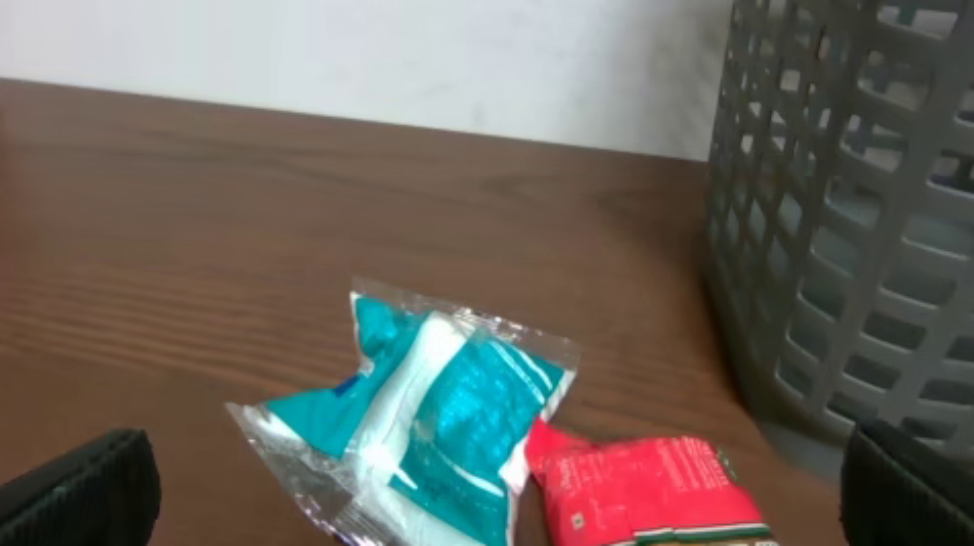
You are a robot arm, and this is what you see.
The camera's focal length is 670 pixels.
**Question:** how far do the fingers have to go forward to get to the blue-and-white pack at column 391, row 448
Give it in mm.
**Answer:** 102 mm.

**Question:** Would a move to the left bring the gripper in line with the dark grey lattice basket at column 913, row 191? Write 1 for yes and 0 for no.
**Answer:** 0

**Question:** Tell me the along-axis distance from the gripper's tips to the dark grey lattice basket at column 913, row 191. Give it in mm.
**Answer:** 130 mm.

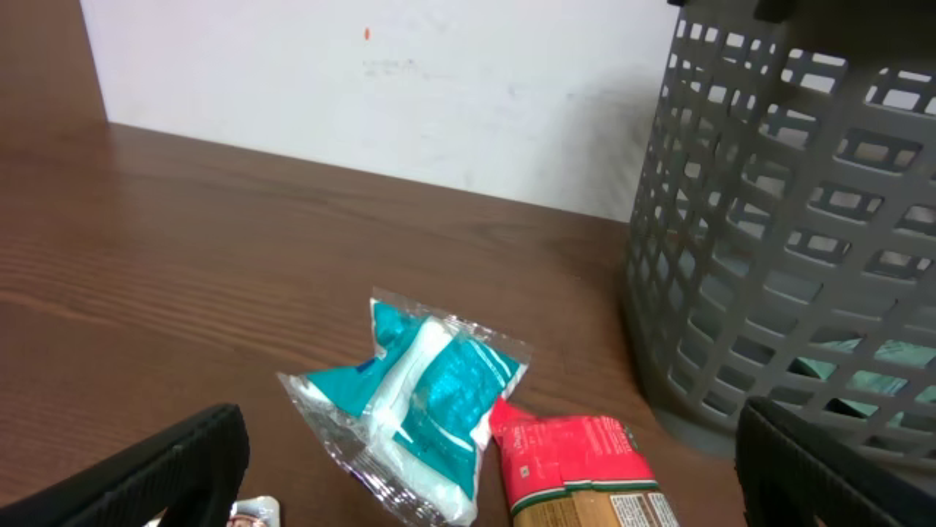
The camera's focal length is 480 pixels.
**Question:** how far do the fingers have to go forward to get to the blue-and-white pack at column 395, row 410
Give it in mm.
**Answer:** 103 mm.

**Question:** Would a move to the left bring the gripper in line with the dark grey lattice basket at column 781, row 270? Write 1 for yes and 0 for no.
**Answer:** 0

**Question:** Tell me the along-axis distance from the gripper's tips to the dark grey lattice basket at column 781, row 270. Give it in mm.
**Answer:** 129 mm.

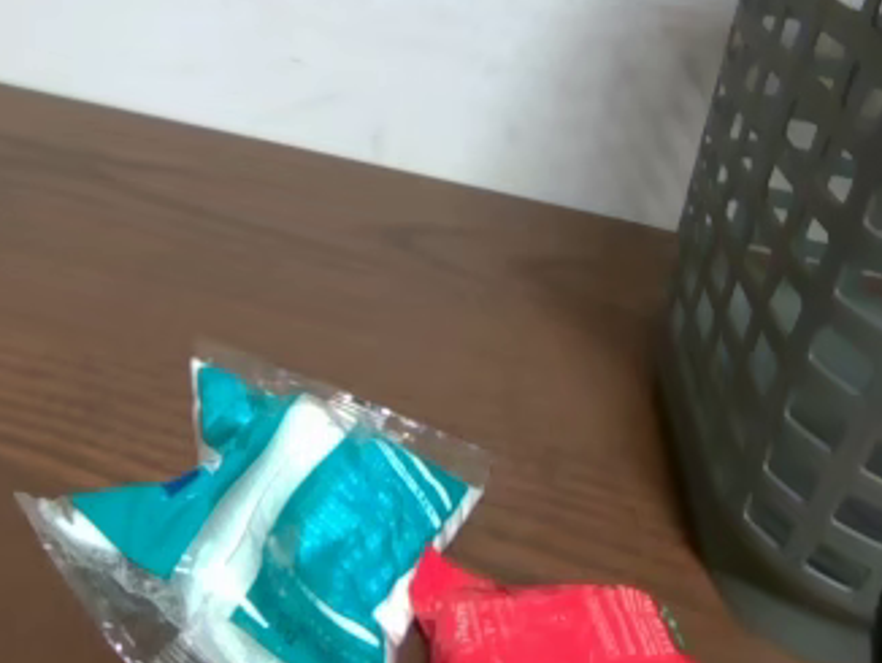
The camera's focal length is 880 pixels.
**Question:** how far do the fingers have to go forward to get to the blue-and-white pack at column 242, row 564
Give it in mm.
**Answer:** 105 mm.

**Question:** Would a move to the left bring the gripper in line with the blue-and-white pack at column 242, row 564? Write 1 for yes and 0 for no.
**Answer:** 1

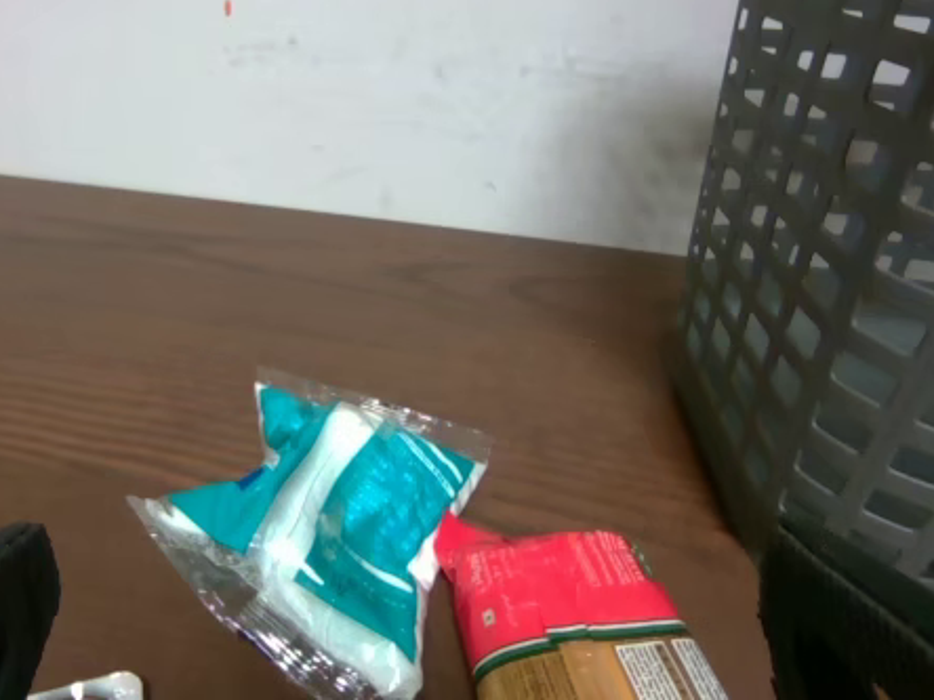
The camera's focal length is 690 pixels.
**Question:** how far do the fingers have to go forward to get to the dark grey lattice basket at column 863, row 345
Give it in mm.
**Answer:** 129 mm.

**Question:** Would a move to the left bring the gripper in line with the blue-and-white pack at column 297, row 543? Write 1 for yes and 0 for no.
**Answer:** 1

